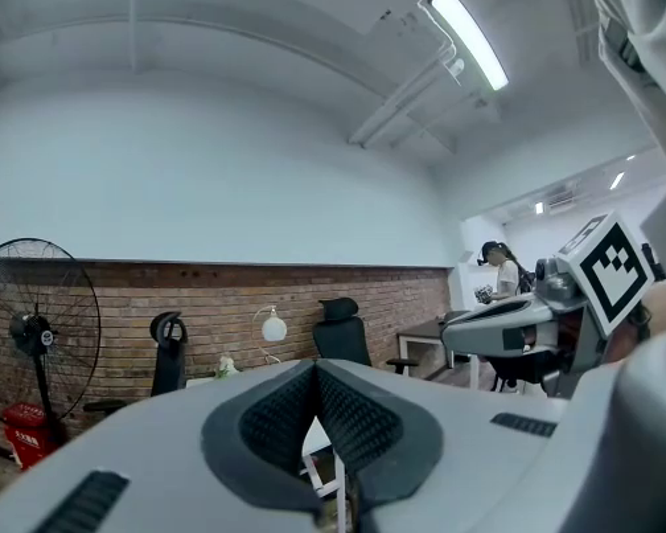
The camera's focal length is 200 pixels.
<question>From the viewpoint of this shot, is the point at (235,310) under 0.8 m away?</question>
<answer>No.</answer>
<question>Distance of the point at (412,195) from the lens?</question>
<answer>Around 2.41 m.</answer>
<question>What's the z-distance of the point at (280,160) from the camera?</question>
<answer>Around 1.38 m.</answer>
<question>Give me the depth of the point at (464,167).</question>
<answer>Around 2.59 m.</answer>
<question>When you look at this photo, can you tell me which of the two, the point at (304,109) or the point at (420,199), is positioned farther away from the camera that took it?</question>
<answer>The point at (420,199).</answer>
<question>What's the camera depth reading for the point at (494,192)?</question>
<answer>Around 2.32 m.</answer>
